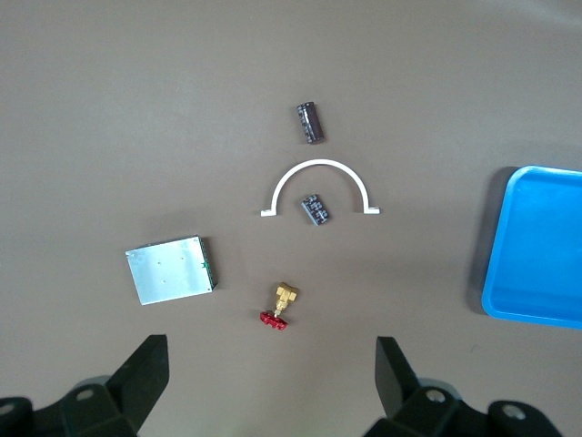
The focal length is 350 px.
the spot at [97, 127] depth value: 60 centimeters
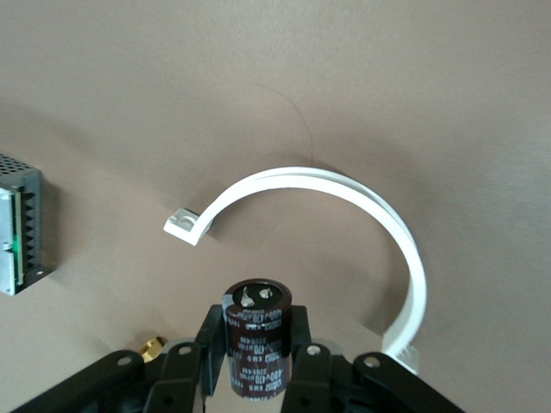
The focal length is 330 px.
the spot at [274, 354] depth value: 14 centimeters
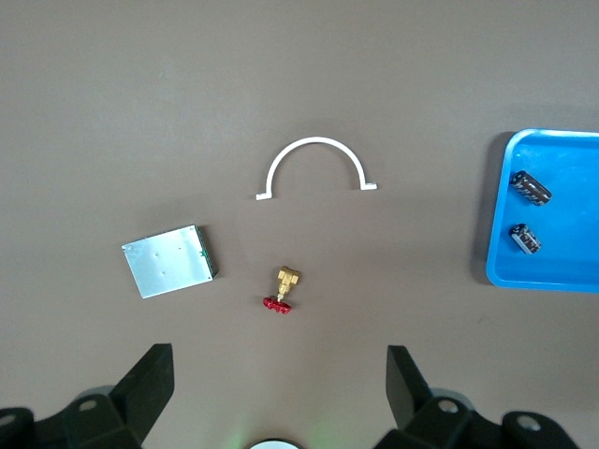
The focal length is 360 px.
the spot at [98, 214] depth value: 63 centimeters
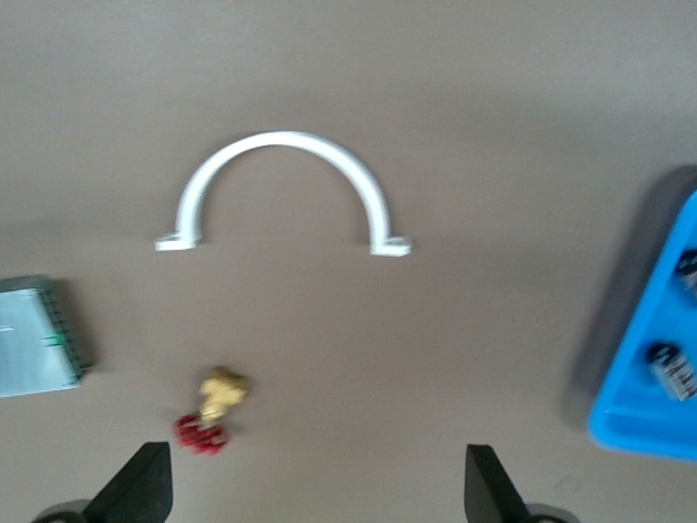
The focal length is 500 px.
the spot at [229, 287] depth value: 44 centimeters
